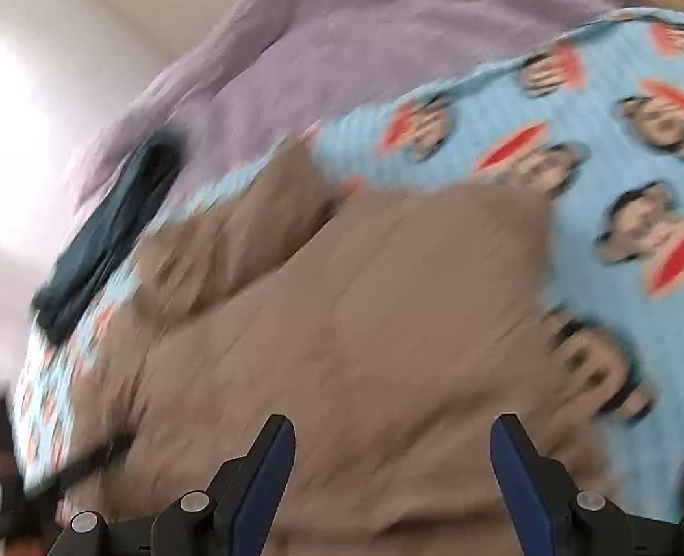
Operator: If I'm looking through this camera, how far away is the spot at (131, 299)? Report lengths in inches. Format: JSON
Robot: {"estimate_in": 15.7}
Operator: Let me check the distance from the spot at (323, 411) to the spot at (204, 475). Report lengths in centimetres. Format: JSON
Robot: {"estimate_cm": 10.3}
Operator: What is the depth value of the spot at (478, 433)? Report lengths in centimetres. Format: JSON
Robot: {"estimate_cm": 15.2}
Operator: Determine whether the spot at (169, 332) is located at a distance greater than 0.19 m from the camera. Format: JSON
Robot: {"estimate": true}
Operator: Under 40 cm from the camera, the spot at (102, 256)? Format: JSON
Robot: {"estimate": false}
